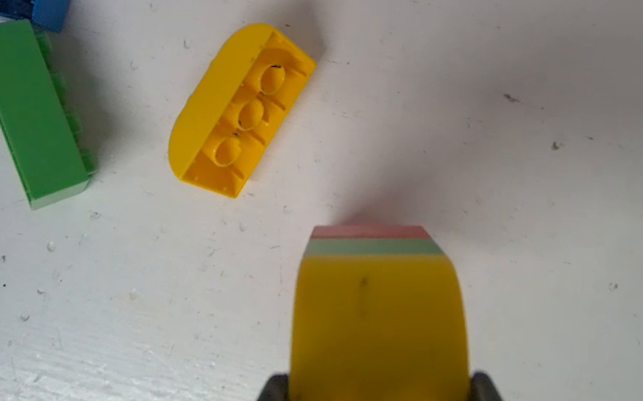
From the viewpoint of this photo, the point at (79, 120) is 225 millimetres away.
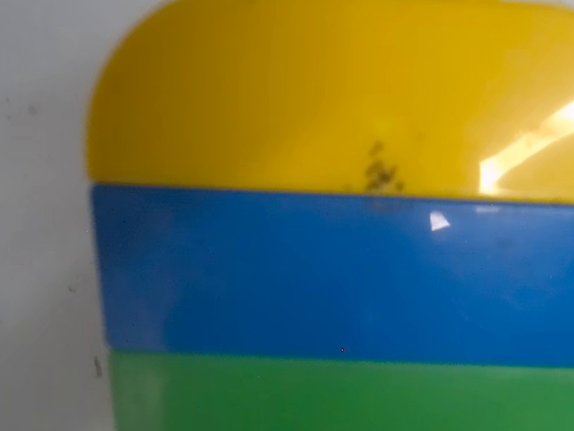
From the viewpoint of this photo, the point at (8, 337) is 214 millimetres away.
